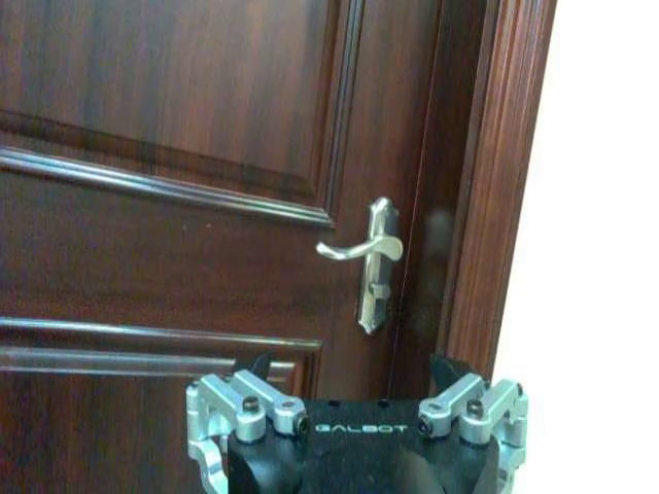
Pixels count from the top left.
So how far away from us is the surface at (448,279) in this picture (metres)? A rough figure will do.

0.42

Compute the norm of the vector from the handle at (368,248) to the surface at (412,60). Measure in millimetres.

206

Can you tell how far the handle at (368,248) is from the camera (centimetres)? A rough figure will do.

43

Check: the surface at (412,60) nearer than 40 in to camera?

yes

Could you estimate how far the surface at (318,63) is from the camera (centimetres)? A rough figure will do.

43

